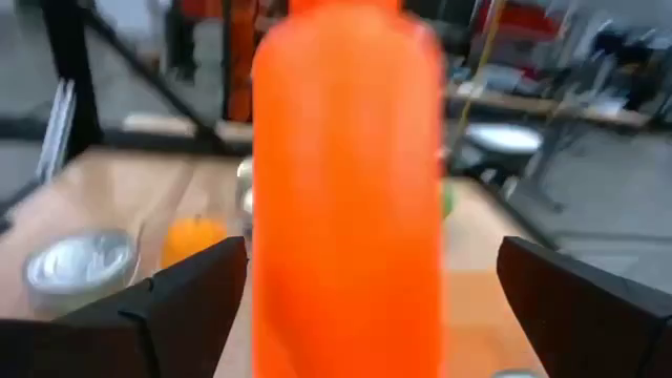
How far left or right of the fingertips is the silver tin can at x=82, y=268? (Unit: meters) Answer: left: 0.241
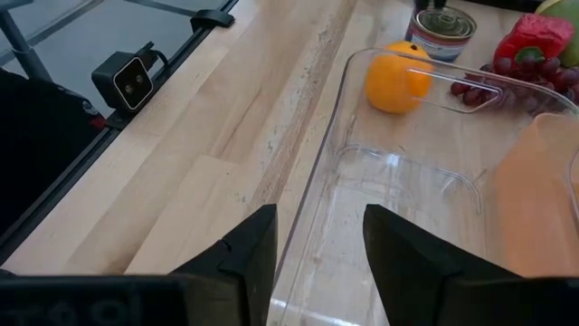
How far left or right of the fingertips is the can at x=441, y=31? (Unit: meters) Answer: right: 0.173
